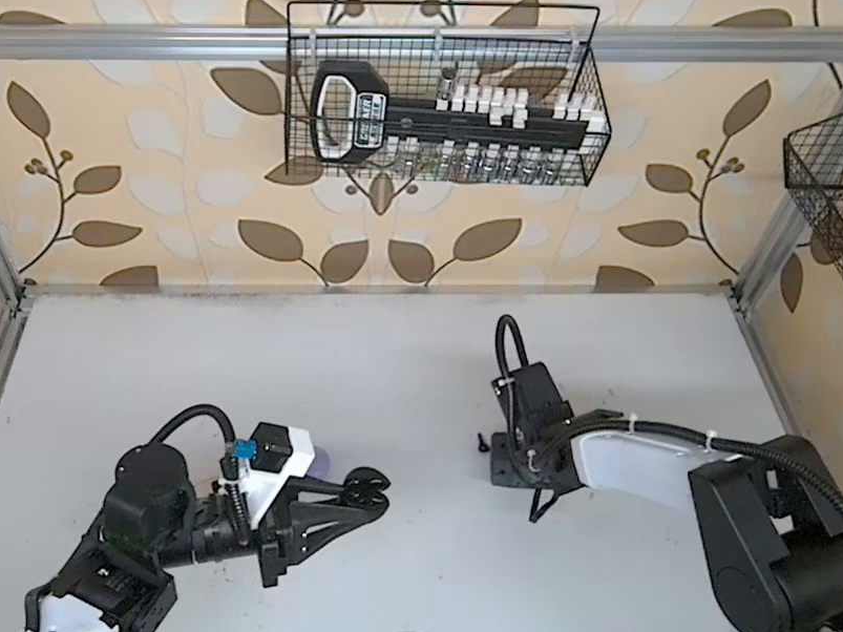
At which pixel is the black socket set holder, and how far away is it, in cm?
(357, 114), 84.7 cm
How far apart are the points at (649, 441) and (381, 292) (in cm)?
65.7
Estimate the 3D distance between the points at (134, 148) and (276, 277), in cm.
30.1
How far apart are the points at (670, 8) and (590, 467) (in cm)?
57.8
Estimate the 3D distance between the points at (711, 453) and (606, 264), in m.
0.699
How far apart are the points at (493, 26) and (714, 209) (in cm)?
45.5
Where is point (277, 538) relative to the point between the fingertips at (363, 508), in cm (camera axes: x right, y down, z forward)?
-7.4, 1.3, -6.3
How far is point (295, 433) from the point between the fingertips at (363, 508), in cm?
12.2
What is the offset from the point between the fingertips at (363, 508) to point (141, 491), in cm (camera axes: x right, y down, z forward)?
-17.6, -3.3, -11.1
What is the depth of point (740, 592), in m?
0.532
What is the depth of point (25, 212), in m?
1.154
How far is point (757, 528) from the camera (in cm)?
52.8
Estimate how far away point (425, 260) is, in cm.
122.4
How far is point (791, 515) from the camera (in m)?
0.579
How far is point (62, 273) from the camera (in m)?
1.249
